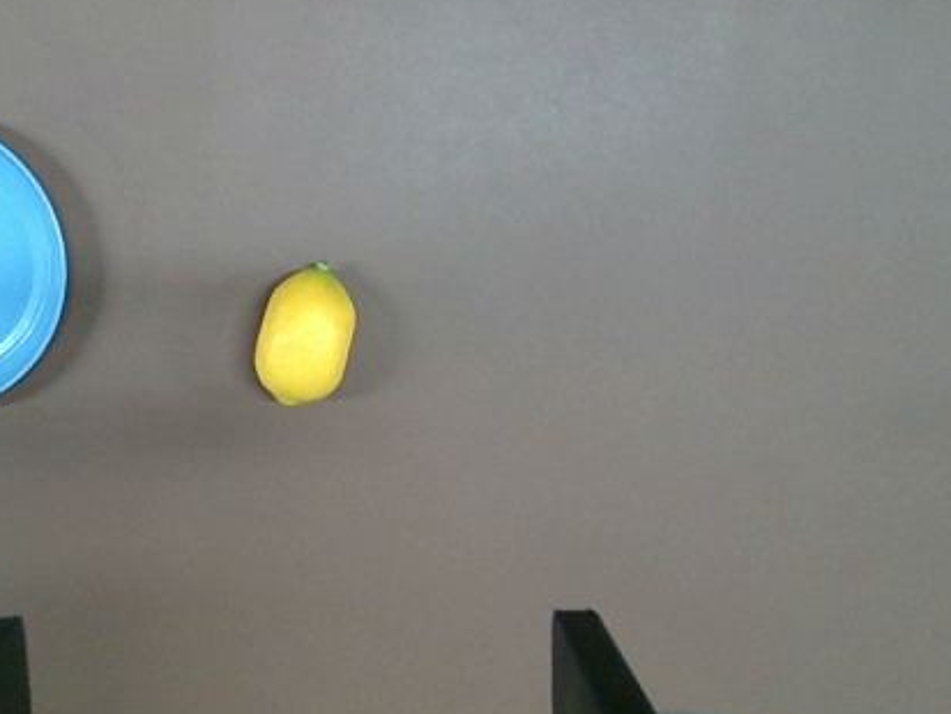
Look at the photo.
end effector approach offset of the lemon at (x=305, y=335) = 382 mm
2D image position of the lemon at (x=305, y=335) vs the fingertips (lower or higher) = higher
